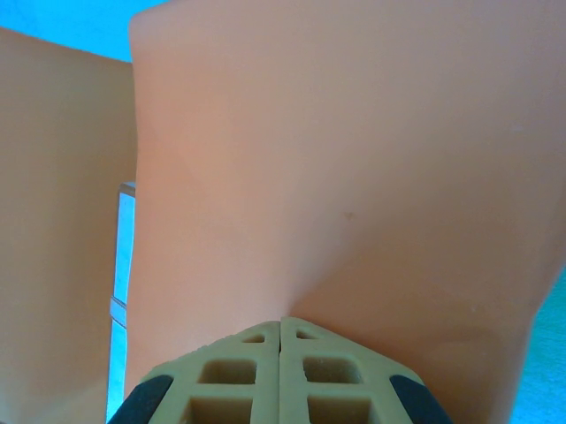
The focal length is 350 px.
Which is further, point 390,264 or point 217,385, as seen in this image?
point 390,264

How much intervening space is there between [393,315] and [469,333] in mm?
18

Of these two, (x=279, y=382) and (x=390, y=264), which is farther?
(x=390, y=264)

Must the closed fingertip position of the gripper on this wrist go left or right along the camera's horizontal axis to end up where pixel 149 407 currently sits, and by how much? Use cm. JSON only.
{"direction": "left", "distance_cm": 2.2}

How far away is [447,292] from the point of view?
86 millimetres

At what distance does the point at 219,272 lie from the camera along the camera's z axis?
12.0 centimetres

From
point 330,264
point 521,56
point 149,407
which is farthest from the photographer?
point 330,264

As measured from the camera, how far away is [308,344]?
0.249ft

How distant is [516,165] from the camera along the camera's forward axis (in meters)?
0.080

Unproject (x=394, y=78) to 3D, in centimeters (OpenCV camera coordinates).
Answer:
(2.9, -3.4, 8.9)

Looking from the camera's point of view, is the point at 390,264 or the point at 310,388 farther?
the point at 390,264

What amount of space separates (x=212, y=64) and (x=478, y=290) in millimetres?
103

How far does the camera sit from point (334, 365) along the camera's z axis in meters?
0.072

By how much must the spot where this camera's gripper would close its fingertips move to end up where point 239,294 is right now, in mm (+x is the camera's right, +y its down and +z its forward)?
(-15, -6, 22)

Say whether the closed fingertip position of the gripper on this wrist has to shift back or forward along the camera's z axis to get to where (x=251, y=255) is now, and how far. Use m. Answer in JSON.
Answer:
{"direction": "forward", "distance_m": 0.019}

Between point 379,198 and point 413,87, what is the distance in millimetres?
29

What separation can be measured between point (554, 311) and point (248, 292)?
9.9 centimetres

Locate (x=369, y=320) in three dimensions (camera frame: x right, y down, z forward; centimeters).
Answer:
(2.4, 3.0, 9.4)

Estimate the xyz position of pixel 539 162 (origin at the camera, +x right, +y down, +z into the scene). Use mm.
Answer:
(59, -11, 78)

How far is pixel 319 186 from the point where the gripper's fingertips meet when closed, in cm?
4.2

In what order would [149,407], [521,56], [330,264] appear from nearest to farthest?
[149,407] → [521,56] → [330,264]

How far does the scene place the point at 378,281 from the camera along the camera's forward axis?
94 mm

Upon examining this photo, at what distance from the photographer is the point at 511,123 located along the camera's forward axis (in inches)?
3.15

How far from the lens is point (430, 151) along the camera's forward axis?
87 millimetres

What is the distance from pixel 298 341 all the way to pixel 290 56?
0.257 feet

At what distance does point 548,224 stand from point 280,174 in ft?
0.226

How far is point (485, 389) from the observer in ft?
0.278
